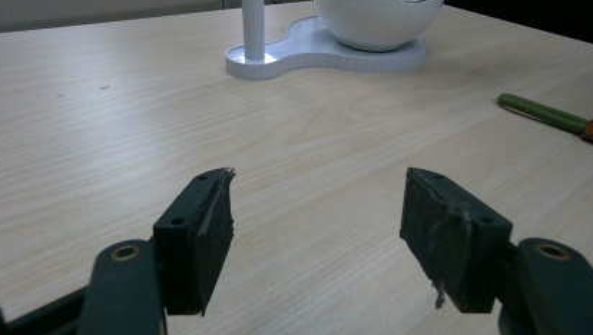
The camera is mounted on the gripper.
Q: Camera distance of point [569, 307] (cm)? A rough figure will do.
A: 5 centimeters.
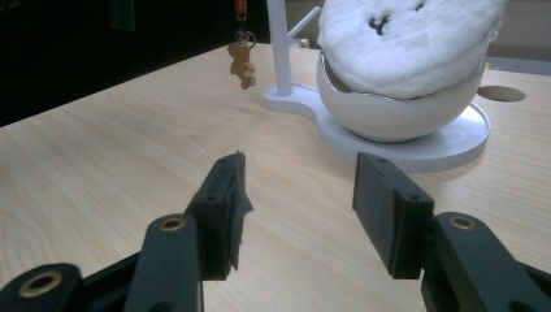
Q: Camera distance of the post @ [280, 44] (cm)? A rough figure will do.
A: 34 centimeters.
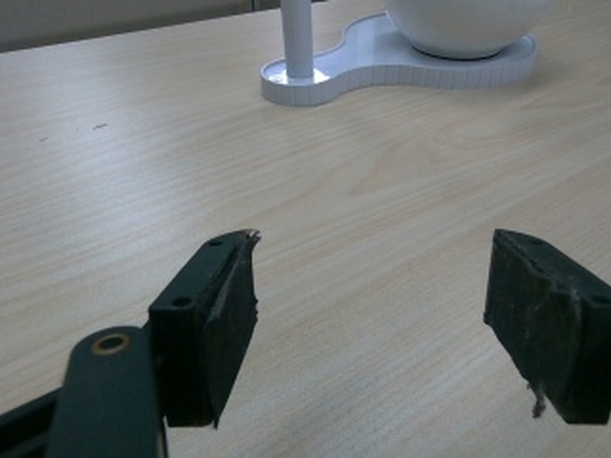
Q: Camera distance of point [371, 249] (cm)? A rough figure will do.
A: 18 centimeters.
